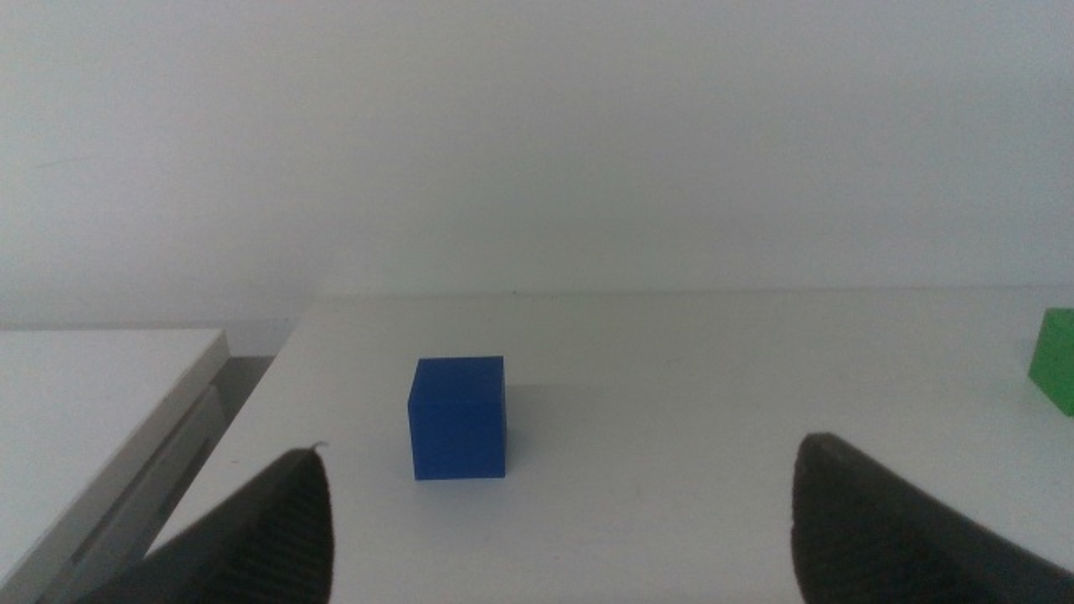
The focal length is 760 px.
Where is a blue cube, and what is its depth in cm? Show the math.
Position in the image: (457, 391)
Edge pixels: (456, 358), (456, 477)
Size in pixels = 477 - 358 = 119 px
Physical size: about 6.8 cm
Depth = focal length * physical size / size in pixels = 760 * 6.8 / 119 = 43.4 cm
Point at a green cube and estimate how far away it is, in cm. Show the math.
Position in the image: (1053, 358)
Edge pixels: (1051, 309), (1051, 400)
Size in pixels = 400 - 309 = 91 px
Physical size: about 5.8 cm
Depth = focal length * physical size / size in pixels = 760 * 5.8 / 91 = 48.4 cm
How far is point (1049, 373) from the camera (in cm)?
48.7
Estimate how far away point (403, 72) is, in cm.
57.2
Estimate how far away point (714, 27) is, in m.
0.555
